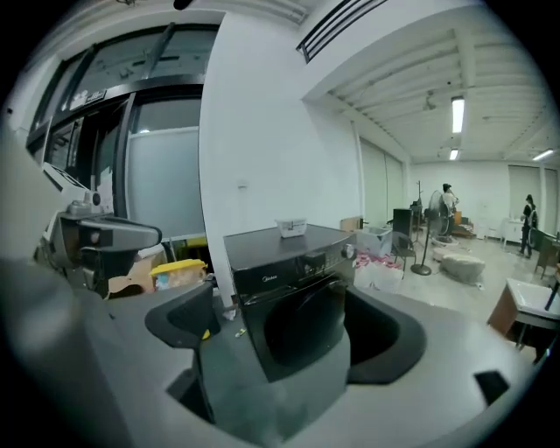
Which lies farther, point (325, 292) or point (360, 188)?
point (360, 188)

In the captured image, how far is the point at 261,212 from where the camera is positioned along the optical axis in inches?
52.00

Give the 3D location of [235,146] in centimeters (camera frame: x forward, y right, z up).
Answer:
(112.8, -44.1, 71.7)

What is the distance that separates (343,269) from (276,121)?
1570 mm

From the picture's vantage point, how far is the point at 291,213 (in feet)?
4.89

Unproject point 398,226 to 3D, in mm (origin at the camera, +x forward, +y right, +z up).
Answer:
(2422, 2667, -116)

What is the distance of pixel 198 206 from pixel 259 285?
1.34 metres

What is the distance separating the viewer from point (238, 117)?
108.9cm

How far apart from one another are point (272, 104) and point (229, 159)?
34.25 inches

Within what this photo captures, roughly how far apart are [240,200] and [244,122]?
0.81m

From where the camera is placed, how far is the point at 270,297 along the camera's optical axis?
1.333 feet

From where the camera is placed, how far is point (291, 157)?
1416 mm

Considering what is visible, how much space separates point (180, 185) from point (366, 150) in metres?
3.47

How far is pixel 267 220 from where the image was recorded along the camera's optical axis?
4.474ft

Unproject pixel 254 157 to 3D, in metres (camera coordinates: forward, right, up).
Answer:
(1.224, -0.275, 0.631)

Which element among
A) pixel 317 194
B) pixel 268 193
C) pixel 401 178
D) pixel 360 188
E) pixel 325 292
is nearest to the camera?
pixel 325 292

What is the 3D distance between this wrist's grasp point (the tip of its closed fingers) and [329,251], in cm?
45.8

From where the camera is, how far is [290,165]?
55.96 inches

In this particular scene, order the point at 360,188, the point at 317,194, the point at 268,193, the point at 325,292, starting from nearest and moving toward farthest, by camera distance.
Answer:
the point at 325,292, the point at 268,193, the point at 317,194, the point at 360,188

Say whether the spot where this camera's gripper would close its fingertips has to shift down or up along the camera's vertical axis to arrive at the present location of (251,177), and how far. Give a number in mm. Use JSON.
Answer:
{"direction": "up", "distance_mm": 485}

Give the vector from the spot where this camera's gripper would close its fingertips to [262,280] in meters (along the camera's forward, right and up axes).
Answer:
(0.286, -0.052, -0.134)

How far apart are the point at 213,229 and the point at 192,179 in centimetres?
68.0

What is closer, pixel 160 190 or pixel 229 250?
pixel 229 250

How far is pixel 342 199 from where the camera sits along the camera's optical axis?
188.4cm

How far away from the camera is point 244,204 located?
4.058 feet

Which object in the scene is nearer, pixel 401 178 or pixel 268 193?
pixel 268 193

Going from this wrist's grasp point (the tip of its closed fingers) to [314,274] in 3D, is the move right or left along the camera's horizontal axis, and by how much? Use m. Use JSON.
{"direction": "right", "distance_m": 0.134}
